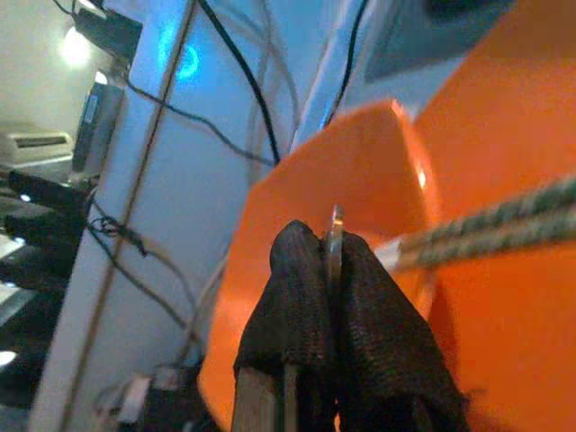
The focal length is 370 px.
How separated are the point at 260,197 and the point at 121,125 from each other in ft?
0.723

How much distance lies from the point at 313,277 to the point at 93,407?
0.566m

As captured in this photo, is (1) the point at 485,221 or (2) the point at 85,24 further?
(2) the point at 85,24

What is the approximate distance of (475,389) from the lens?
13.1 centimetres

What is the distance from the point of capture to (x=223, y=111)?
0.423 m

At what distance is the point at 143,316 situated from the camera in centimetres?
47.1

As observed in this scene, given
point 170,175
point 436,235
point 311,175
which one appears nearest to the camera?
point 436,235

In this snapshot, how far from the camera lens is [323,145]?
0.225 m

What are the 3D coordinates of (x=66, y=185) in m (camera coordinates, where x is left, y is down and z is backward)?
(0.264, -0.039, -0.419)

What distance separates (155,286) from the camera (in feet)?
1.520

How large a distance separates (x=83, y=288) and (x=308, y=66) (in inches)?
15.06

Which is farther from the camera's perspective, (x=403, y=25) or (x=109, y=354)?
(x=109, y=354)

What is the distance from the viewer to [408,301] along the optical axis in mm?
70

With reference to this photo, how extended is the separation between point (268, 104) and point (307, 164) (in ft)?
0.729

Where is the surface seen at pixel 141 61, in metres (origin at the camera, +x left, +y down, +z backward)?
(0.162, -0.168, -0.384)

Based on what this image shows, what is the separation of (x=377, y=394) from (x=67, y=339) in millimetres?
518

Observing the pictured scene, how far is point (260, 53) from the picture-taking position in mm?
418

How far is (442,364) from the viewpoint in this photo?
0.060 metres

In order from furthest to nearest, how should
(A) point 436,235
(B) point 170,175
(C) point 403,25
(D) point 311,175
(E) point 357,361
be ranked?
1. (B) point 170,175
2. (C) point 403,25
3. (D) point 311,175
4. (A) point 436,235
5. (E) point 357,361

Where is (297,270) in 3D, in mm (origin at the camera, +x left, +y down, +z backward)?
(-1, 10, -72)

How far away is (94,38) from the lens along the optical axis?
43.1 cm

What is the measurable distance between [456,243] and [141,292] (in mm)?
453

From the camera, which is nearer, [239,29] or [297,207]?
[297,207]
